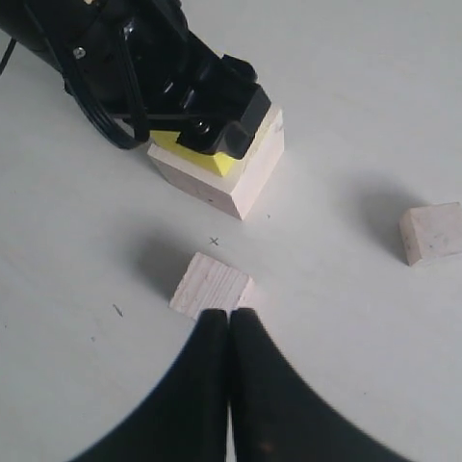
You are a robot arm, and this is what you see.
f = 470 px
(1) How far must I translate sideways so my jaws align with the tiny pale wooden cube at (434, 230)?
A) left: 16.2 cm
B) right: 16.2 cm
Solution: B)
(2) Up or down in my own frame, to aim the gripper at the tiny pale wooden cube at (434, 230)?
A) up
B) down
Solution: B)
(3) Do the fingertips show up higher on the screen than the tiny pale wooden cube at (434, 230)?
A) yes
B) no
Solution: B)
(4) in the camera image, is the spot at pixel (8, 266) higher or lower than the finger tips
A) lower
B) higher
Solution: B)
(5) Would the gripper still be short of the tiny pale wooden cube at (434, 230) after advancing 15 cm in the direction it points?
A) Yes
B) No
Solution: A)
